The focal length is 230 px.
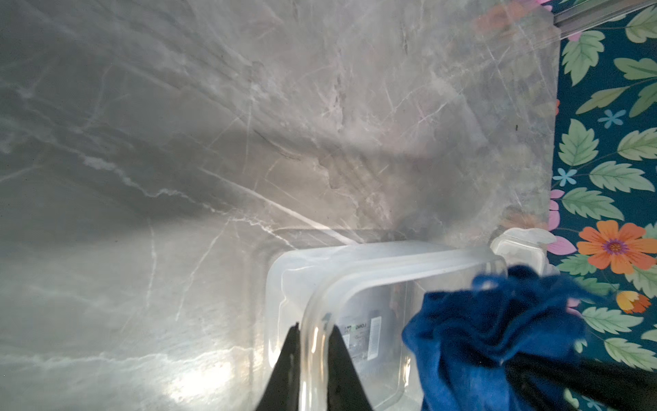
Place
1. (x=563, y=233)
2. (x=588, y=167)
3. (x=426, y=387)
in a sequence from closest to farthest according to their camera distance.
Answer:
(x=426, y=387)
(x=588, y=167)
(x=563, y=233)

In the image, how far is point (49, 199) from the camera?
10.1 centimetres

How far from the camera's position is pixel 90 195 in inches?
4.22

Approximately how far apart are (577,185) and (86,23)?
68.0cm

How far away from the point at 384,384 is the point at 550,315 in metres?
0.14

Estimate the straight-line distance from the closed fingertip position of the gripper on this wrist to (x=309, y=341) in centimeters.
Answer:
0.7

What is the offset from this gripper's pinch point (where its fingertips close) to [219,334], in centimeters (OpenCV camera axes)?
(-6.0, 2.3, 4.5)

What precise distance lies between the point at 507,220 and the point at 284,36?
0.36 m

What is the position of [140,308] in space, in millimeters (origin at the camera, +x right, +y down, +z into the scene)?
(-93, 50, 120)

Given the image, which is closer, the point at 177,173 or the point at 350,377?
the point at 350,377

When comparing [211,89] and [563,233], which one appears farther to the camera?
[563,233]

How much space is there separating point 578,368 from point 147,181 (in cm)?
24.5

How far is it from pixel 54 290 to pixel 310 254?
0.428 feet

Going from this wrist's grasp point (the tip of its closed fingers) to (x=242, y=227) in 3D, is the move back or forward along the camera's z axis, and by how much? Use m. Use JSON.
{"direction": "forward", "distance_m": 0.047}

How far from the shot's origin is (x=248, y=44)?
136 millimetres

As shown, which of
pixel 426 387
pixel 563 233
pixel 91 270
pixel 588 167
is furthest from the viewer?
pixel 563 233

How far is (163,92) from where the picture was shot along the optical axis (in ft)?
0.39

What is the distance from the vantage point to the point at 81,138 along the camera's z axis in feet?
0.34

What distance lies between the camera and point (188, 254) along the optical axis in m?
0.13

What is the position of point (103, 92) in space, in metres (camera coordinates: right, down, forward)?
(-0.100, -0.050, 0.107)

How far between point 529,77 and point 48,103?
0.50 m

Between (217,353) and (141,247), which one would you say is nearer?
(141,247)

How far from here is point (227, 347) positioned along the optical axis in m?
0.14

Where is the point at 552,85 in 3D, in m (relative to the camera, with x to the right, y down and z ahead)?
(0.384, -0.187, 0.374)

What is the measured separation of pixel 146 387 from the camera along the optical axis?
4.86 inches

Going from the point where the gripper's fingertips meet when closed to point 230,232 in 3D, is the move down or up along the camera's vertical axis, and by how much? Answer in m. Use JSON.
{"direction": "up", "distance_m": 0.036}

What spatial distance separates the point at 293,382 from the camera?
6.6 centimetres
